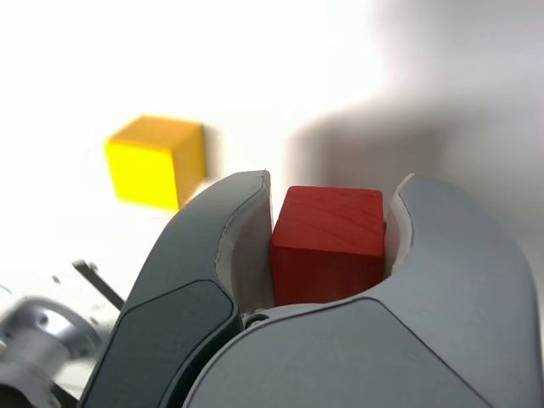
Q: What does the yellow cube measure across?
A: 5.7cm
